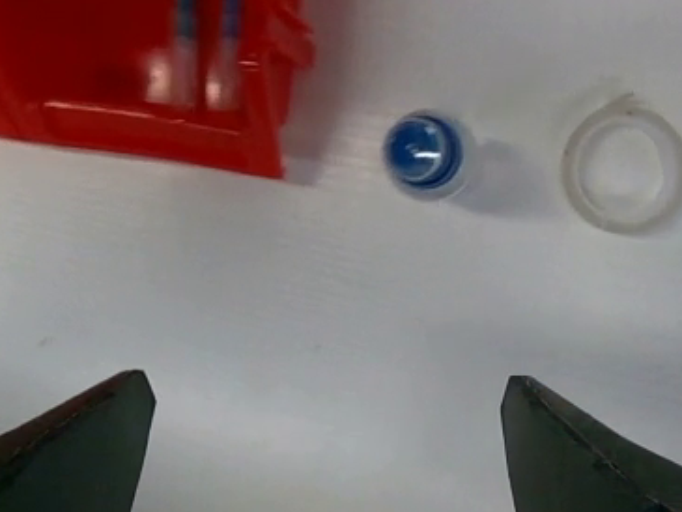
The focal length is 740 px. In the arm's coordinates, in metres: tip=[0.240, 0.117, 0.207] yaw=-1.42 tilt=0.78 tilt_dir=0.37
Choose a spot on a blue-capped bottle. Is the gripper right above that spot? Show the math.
Blue-capped bottle: at (425, 154)
Where the gripper would land: (431, 293)
Offset right in the image ≈ 0.012 m
Offset up in the image ≈ 0.053 m
Image right, in the arm's axes = (cos(yaw), sin(yaw)) = (cos(-1.42), sin(-1.42)) = (0.150, -0.989)
Image up, in the arm's axes = (-sin(yaw), cos(yaw)) = (0.989, 0.150)
Move = offset right · image right + offset up · image up = 0.012 · (0.150, -0.989) + 0.053 · (0.989, 0.150) = (0.054, -0.004) m
New position = tip + move = (0.240, 0.117) + (0.054, -0.004) = (0.294, 0.113) m
Distance to move = √(0.054² + (-0.004)²) = 0.054 m
Lined up (within 0.02 m)? 0.054 ≥ 0.02, so no
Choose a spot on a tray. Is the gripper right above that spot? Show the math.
Tray: at (17, 79)
Where the gripper would land: (431, 293)
Offset right in the image ≈ -0.163 m
Offset up in the image ≈ 0.092 m
Image right, in the arm's axes = (cos(yaw), sin(yaw)) = (cos(-1.42), sin(-1.42)) = (0.150, -0.989)
Image up, in the arm's axes = (-sin(yaw), cos(yaw)) = (0.989, 0.150)
Move = offset right · image right + offset up · image up = -0.163 · (0.150, -0.989) + 0.092 · (0.989, 0.150) = (0.067, 0.175) m
New position = tip + move = (0.240, 0.117) + (0.067, 0.175) = (0.307, 0.292) m
Distance to move = √(0.067² + 0.175²) = 0.187 m
Lined up (within 0.02 m)? 0.187 ≥ 0.02, so no
